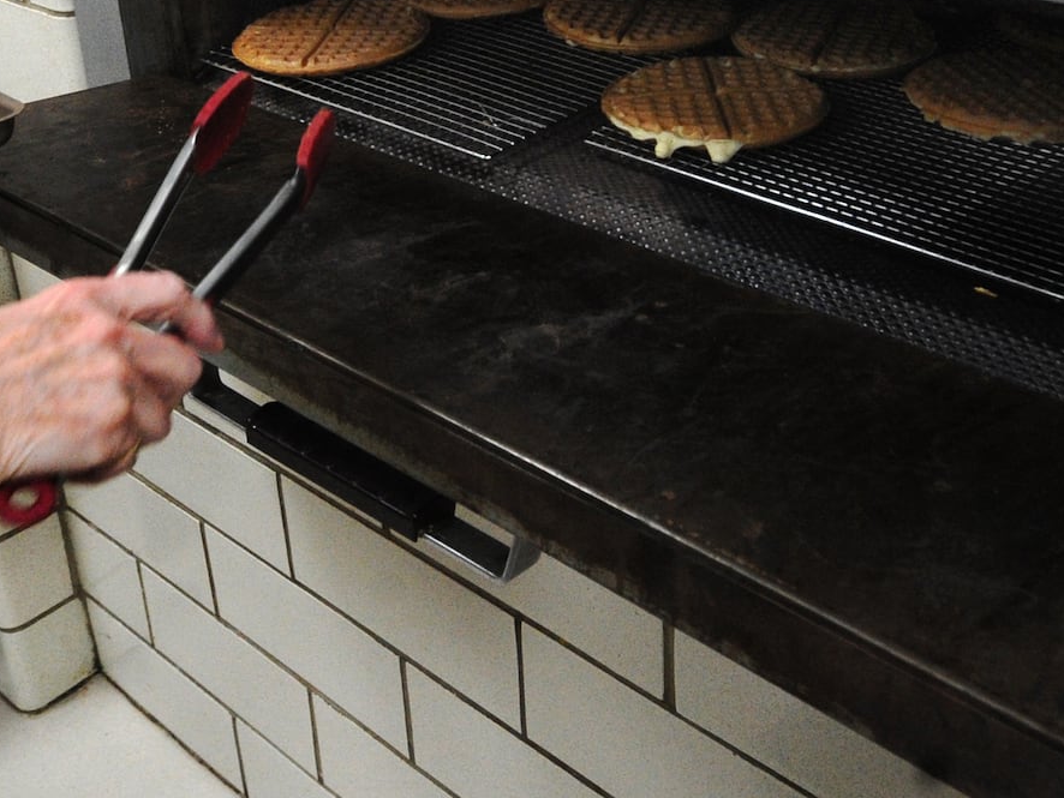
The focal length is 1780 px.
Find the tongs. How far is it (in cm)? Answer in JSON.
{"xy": [161, 209], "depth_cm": 83.2}
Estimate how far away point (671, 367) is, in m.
0.828
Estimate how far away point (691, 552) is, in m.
0.718
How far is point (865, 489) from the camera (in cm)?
74.4
